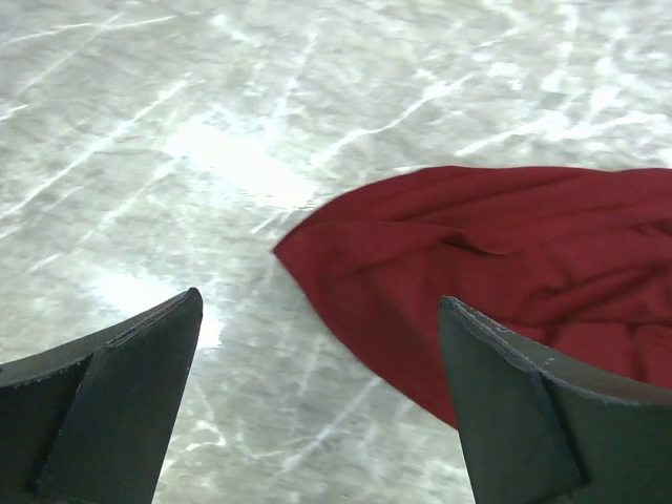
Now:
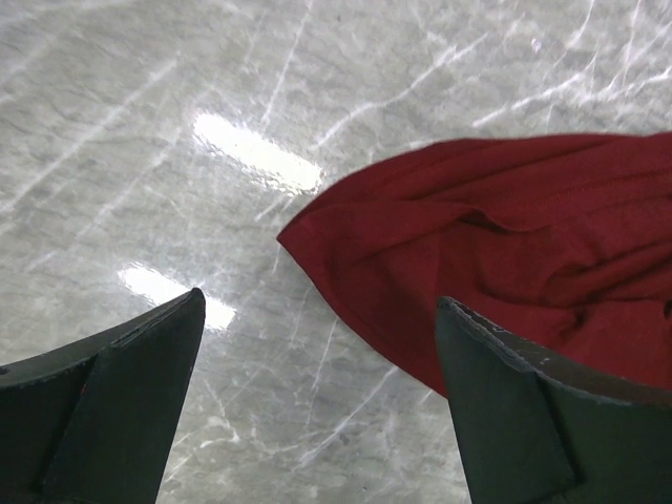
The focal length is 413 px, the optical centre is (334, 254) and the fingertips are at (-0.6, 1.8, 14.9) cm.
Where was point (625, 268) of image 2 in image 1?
[592, 292]
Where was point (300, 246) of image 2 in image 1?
[293, 259]
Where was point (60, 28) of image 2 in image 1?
[78, 46]
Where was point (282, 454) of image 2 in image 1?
[267, 459]
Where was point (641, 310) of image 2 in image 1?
[606, 331]
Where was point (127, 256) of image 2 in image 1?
[127, 262]
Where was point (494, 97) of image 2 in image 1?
[477, 129]
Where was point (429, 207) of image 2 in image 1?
[415, 228]
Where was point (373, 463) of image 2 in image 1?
[353, 471]
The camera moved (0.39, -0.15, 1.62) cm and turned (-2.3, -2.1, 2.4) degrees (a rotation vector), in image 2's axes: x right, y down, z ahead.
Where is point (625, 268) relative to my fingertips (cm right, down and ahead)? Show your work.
Same point in image 1: (592, 292)
Lens distortion: small
With the camera's turn undone = (592, 292) rotated by (2.3, 2.1, -2.4) degrees = (614, 265)
Parallax in x = 614 − 625 = -11 px
Pixels from centre = 614 − 334 = 280 px
Depth = (focal length × move right − pixels from centre × move ahead) / parallax = (413 × 0.39 − 280 × 1.62) / (-11) = (161.07 − 453.6) / (-11) = -292.53 / (-11) = 26.6 cm
Right of the camera ≈ 19.0 cm
Down from the camera ≈ 0.9 cm
From the fingertips = (right, down, depth) − fingertips = (19.0, 0.9, 26.6) − (-0.6, 1.8, 14.9) = (19.6, -0.9, 11.7) cm
Is that point where the fingertips would close? no
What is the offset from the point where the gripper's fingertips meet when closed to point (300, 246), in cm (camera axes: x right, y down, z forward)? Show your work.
Same point in image 1: (293, 259)
Lens distortion: small
With the camera's turn undone = (293, 259) rotated by (2.3, 2.1, -2.4) degrees = (308, 244)
Parallax in x = 308 − 300 = 8 px, too small to triangulate
Estimated depth ≈ 25.2 cm
Right of the camera = (x − centre x) × depth / focal length = (300 − 334) × 25.2 / 413 = -2.1 cm
Down from the camera = (y − centre y) × depth / focal length = (246 − 254) × 25.2 / 413 = -0.5 cm
From the fingertips = (right, down, depth) − fingertips = (-2.1, -0.5, 25.2) − (-0.6, 1.8, 14.9) = (-1.5, -2.3, 10.3) cm
Is that point where the fingertips would close? no
